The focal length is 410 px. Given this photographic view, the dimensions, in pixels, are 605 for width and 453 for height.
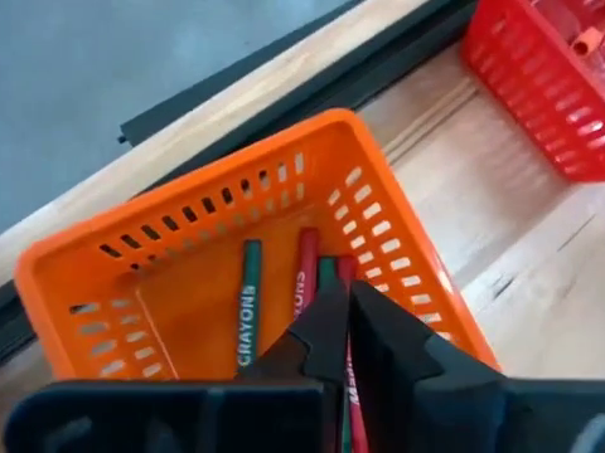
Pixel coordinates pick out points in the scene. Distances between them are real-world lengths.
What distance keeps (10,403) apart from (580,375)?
0.243 m

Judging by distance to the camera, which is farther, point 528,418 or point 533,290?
point 533,290

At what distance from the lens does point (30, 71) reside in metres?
1.035

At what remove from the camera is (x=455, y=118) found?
7.79 inches

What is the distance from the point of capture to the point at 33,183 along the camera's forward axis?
38.91 inches

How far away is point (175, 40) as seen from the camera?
3.537 ft

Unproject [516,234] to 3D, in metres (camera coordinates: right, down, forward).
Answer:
(0.102, 0.004, 0.190)

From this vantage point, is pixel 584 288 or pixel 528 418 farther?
pixel 584 288

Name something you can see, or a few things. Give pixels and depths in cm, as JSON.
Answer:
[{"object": "red bin", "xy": [566, 87], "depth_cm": 15.7}]

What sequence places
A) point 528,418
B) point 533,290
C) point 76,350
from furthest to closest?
point 533,290 → point 76,350 → point 528,418

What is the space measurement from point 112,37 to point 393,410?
1.235 meters

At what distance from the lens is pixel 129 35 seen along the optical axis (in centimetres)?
107.0

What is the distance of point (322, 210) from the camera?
183mm

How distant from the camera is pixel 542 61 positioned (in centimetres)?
15.9

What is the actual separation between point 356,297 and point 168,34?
1.174 m

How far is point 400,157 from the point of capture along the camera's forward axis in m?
0.192

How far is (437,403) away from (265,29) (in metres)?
1.195

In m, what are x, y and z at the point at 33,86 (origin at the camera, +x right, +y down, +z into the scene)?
(-0.667, -0.349, 1.029)
